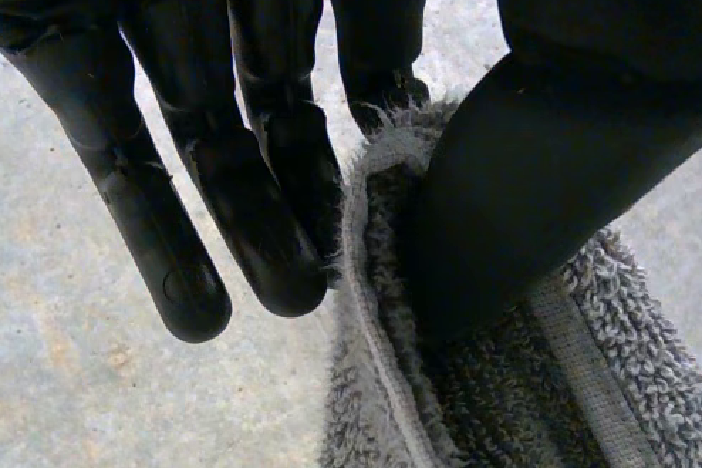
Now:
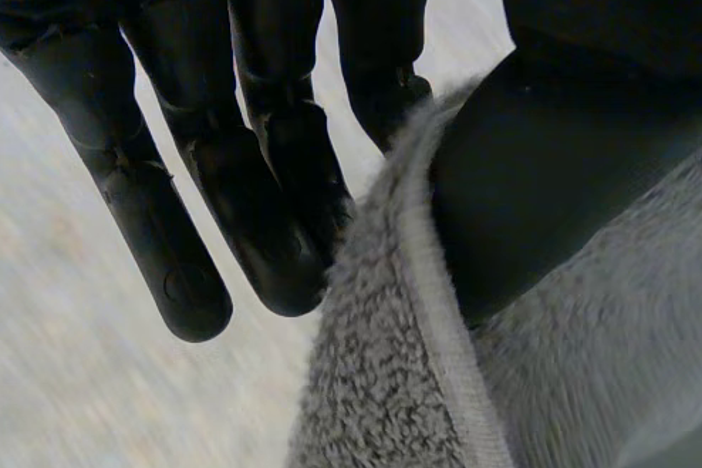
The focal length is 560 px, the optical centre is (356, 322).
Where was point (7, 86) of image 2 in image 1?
[93, 221]
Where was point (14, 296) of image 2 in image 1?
[65, 414]
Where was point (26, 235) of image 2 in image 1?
[85, 357]
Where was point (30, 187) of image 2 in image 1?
[97, 313]
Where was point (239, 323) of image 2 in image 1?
[270, 460]
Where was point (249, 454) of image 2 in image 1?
out of view
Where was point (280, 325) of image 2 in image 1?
[308, 465]
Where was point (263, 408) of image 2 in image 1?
out of view
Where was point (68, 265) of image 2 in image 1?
[120, 389]
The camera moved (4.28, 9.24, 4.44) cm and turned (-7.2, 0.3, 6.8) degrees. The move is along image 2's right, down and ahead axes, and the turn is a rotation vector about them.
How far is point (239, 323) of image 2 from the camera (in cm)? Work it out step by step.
Same point in image 1: (270, 460)
Lens distortion: small
With the camera's turn undone = (270, 460) rotated by (7.2, -0.3, -6.8) degrees = (282, 397)
Disparity in y = 397 - 323 = 74 px
Pixels from centre = 397 - 322 = 75 px
Depth = (focal length · move down - pixels from centre · move ahead) / disparity = (560 · 9.24 - 75 · 4.44) / 74 = (5174.4 - 333) / 74 = 4841.4 / 74 = 65.4 cm
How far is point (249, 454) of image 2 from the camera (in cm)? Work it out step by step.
Same point in image 1: out of view, so can't triangulate
Estimated depth ≈ 65.4 cm
